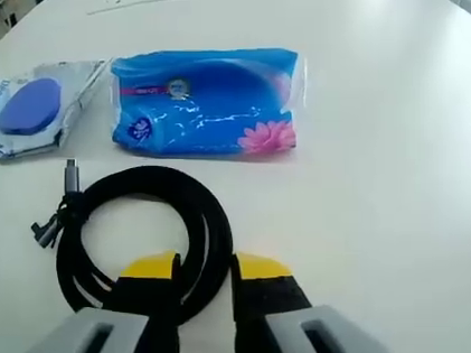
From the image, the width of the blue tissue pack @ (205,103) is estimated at 7.5 centimetres.
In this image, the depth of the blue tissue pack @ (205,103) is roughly 16.4 centimetres.
